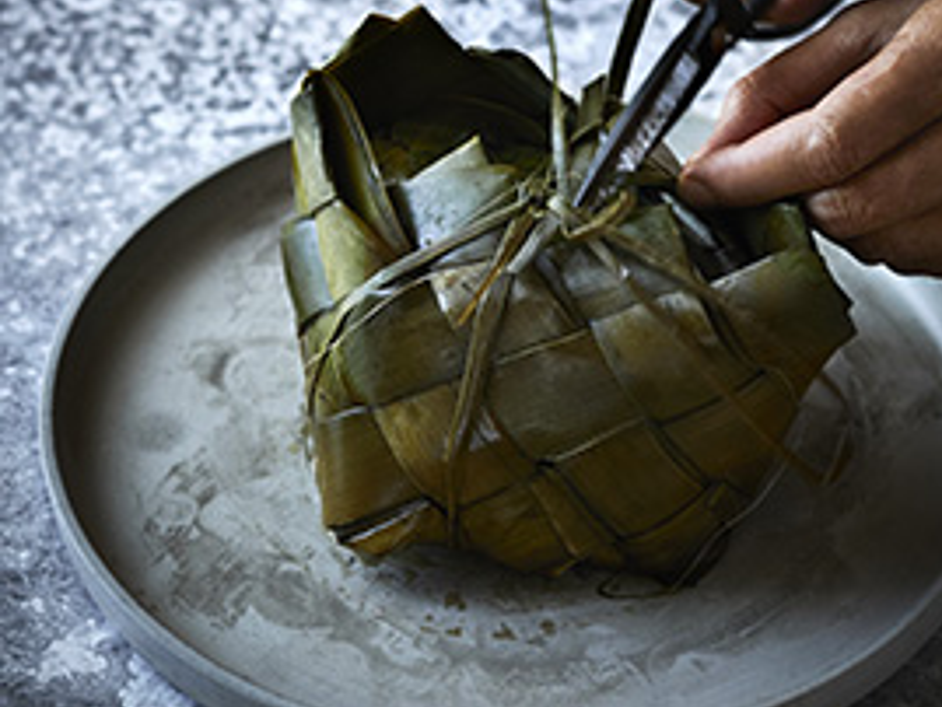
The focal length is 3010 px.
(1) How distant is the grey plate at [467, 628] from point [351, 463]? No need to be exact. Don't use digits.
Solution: Six centimetres.
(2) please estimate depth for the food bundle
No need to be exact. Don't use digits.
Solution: Eighty-eight centimetres.
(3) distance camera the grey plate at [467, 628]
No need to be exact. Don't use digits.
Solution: Eighty-nine centimetres.
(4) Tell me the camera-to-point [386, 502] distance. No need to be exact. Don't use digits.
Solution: Eighty-nine centimetres.
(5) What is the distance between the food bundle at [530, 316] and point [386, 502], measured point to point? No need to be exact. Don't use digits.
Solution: Seven centimetres.
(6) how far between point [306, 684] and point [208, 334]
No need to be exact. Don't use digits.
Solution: Sixteen centimetres.
